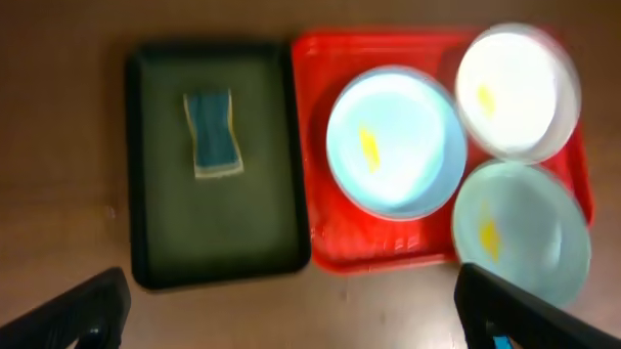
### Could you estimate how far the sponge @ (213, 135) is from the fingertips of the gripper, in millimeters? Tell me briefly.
approx 305 millimetres

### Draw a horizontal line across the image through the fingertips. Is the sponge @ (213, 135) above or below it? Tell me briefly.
The sponge @ (213, 135) appears above the fingertips in the image.

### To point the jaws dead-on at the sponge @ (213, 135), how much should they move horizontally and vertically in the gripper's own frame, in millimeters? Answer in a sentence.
Shift 93 millimetres to the left and 64 millimetres down.

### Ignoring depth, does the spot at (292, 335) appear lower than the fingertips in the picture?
Yes.

